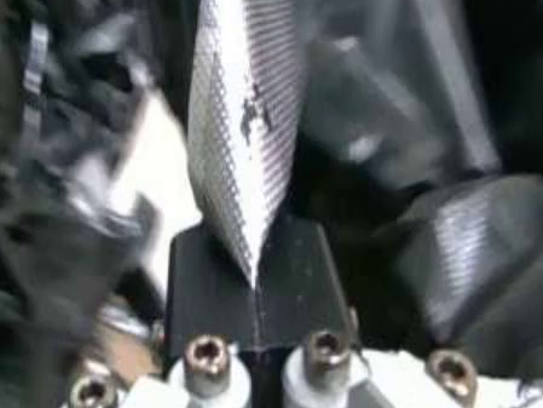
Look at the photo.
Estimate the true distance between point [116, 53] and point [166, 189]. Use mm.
165 mm

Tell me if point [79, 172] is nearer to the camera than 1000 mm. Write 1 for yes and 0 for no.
1

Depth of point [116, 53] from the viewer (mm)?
794 mm

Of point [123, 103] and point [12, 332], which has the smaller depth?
point [12, 332]

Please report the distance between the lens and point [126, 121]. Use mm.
802 mm

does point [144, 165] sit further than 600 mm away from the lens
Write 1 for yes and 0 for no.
1

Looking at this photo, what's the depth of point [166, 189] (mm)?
761 mm

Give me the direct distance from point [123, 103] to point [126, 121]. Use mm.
19 mm

